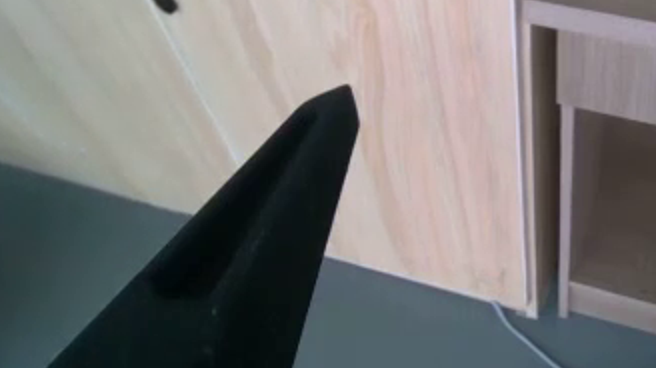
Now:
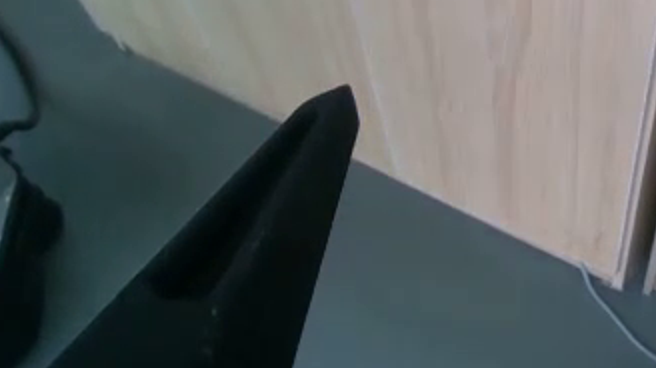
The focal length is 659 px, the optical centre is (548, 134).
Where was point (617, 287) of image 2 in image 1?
[531, 315]
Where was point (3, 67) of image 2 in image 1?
out of view
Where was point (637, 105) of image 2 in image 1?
[511, 141]
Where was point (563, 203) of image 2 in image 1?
[458, 245]
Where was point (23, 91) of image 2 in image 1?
out of view
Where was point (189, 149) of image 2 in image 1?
[38, 249]
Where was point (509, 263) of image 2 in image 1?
[417, 311]
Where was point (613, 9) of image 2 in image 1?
[466, 50]
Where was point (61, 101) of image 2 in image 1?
out of view
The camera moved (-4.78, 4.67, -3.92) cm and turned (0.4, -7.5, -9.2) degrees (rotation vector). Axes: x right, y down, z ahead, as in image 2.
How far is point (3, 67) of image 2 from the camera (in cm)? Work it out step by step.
Same point in image 1: out of view, so can't triangulate
Estimated depth ~ 142.8 cm
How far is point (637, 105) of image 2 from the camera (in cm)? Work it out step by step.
Same point in image 1: (511, 141)
Lens distortion: small
Corrected for the turn = (511, 141) rotated by (-0.4, 7.5, 9.2) degrees = (596, 147)
Parallax in y = 147 - 105 = 42 px
Pixels from centre = 147 - 134 = 13 px
Depth = (focal length * move down - pixels from centre * move ahead) / parallax = (659 * 4.67 - 13 * (-3.92)) / 42 = (3077.53 - (-50.96)) / 42 = 3128.49 / 42 = 74.5 cm
